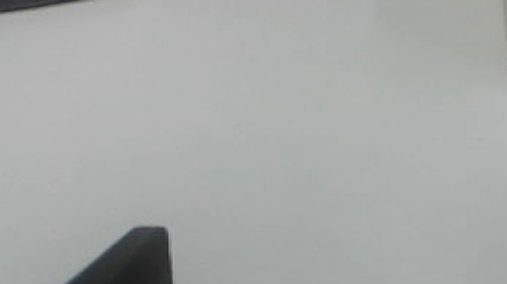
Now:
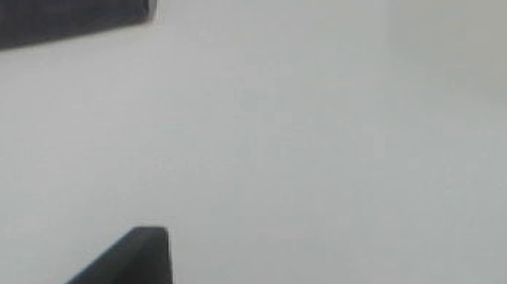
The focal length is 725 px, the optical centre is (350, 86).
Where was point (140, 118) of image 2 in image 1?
[129, 81]
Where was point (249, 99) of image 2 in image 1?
[238, 65]
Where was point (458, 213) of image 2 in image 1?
[443, 174]
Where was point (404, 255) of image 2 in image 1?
[389, 213]
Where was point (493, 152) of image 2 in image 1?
[478, 118]
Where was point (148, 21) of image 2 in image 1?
out of view
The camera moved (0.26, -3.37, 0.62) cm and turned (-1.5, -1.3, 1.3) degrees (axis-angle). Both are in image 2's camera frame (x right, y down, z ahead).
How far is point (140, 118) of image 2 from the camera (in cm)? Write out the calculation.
Match in image 1: (129, 81)
Lens distortion: small
Corrected for the turn = (129, 81) rotated by (1.5, 1.3, -1.3) degrees = (146, 67)
Parallax in y = 67 - 118 = -51 px
Pixels from centre = 67 - 86 = -19 px
Depth = (focal length * move down - pixels from centre * move ahead) / parallax = (725 * (-3.37) - (-19) * 0.62) / (-51) = (-2443.25 - (-11.78)) / (-51) = -2431.47 / (-51) = 47.7 cm
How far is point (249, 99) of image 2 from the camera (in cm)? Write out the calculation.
Match in image 1: (238, 65)
Lens distortion: small
Corrected for the turn = (238, 65) rotated by (1.5, 1.3, -1.3) degrees = (254, 48)
Parallax in y = 48 - 99 = -51 px
Pixels from centre = 48 - 86 = -38 px
Depth = (focal length * move down - pixels from centre * move ahead) / parallax = (725 * (-3.37) - (-38) * 0.62) / (-51) = (-2443.25 - (-23.56)) / (-51) = -2419.69 / (-51) = 47.4 cm
